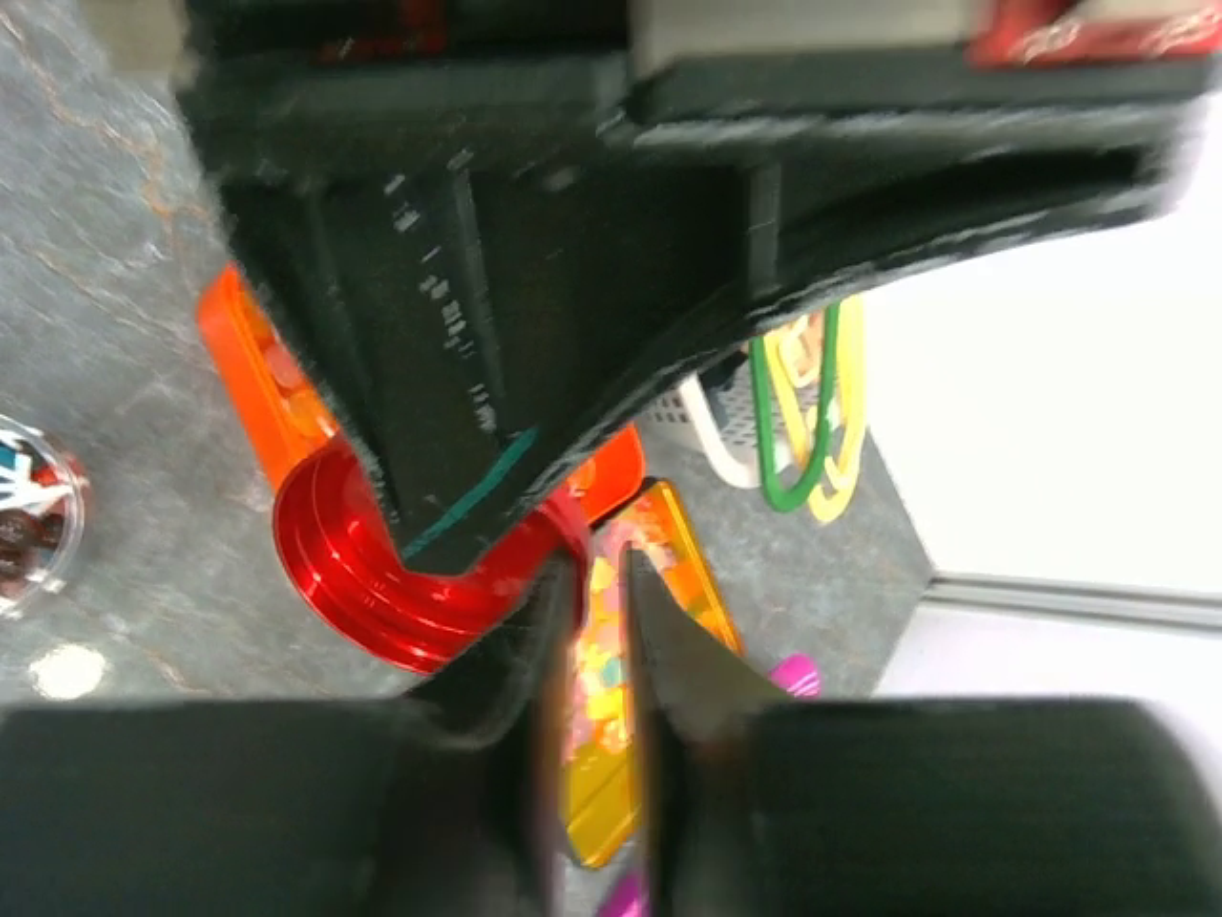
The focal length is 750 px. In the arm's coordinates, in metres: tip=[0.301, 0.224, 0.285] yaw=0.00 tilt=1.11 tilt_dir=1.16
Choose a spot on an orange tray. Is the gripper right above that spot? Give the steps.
Orange tray: pixel (596, 803)
Going straight down, the gripper lands at: (245, 549)
Offset right in the image ≈ 0.208 m
Offset up in the image ≈ -0.160 m
Image right, in the arm's axes = (cos(yaw), sin(yaw)) = (cos(0.00), sin(0.00)) = (1.000, 0.000)
Image up, in the arm's axes = (-sin(yaw), cos(yaw)) = (0.000, 1.000)
Move = offset right × image right + offset up × image up = 0.208 × (1.000, 0.000) + (-0.160) × (0.000, 1.000) = (0.208, -0.160) m
Goal = tip + move = (0.301, 0.224) + (0.208, -0.160) = (0.509, 0.064) m
Length of the move = √(0.208² + (-0.160)²) = 0.262 m
Lined up (within 0.02 m)? 0.262 ≥ 0.02, so no
